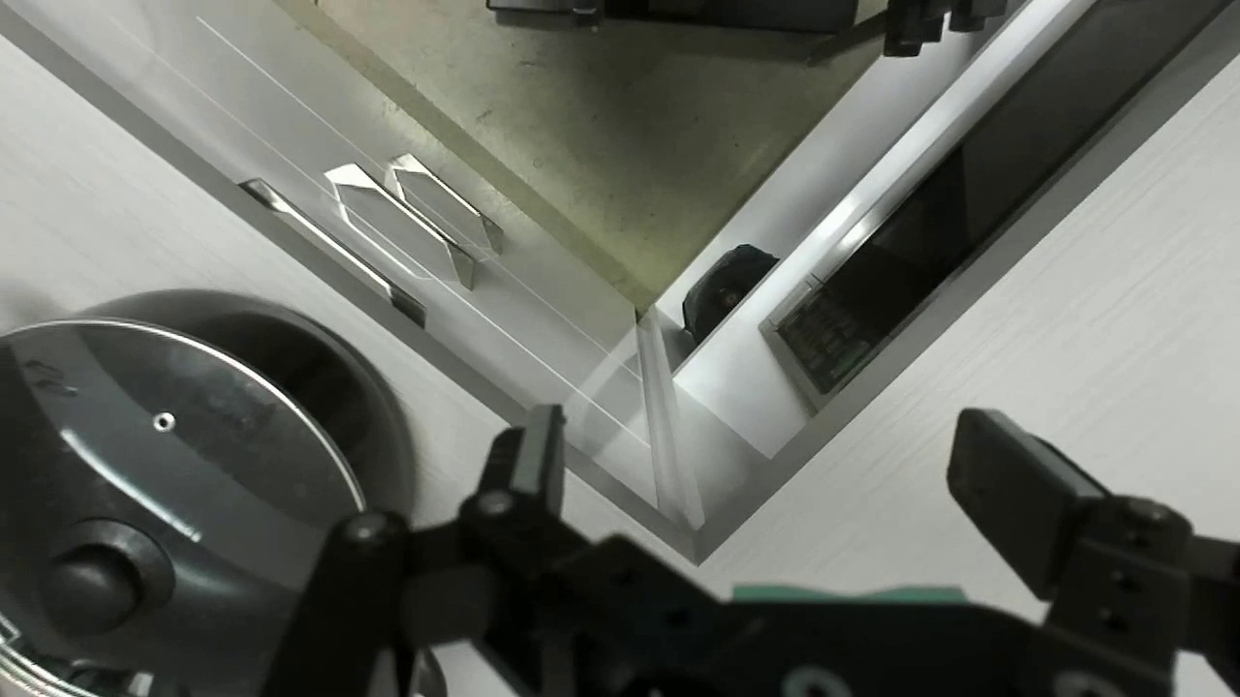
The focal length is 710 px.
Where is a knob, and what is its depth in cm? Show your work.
Pixel: (92, 582)
Edges: (80, 547), (102, 633)
Size in the image = √((102 - 80)² + (633 - 547)²) = 89 px
Real size ≈ 4.1 cm
Distance from the camera = focal length · real size / size in the image = 710 · 4.1 / 89 = 32.7 cm
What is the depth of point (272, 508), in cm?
35.5
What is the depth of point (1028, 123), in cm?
65.1
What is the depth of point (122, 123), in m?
0.41
